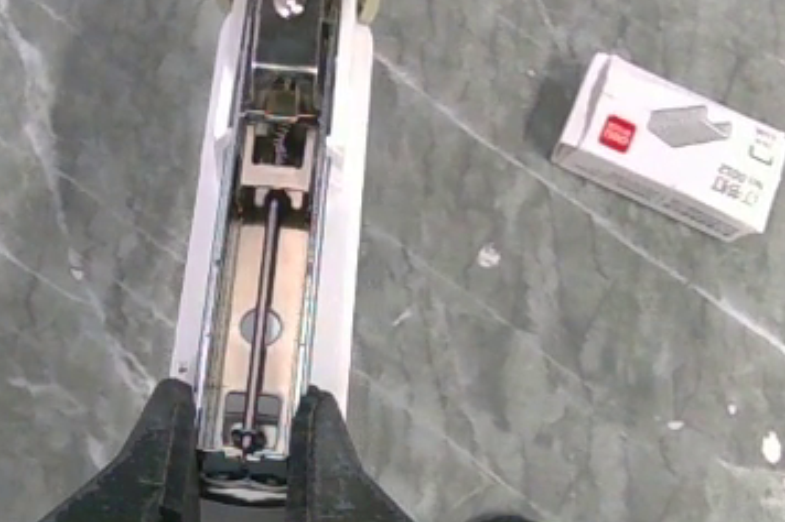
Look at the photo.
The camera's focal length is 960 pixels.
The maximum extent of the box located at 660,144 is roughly 59 mm.
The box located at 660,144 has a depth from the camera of 253 mm.
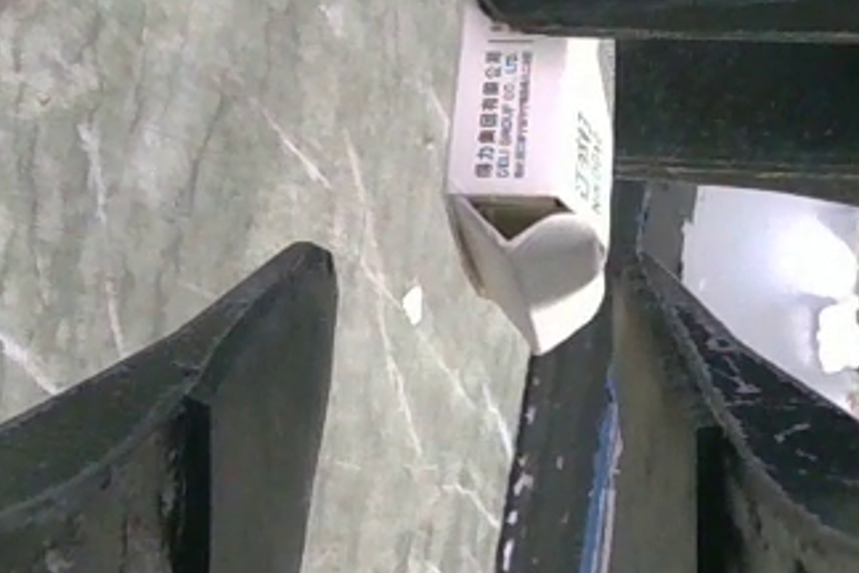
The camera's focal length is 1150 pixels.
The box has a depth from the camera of 153 mm.
